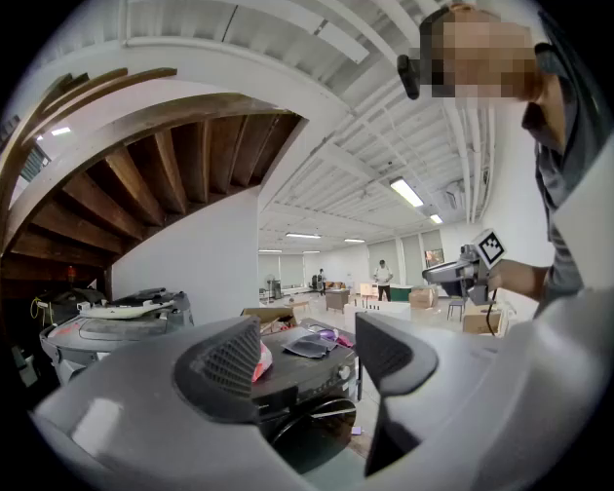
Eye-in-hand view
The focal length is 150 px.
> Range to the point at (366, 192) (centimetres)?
197.8 cm.
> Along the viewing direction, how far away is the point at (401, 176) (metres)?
1.549 m.
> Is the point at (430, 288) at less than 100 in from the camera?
No.
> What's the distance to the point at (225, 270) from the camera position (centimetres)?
161.8 cm.
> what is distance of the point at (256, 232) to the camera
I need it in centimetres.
196.0 cm.
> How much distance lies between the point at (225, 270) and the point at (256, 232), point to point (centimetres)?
65.3 cm.
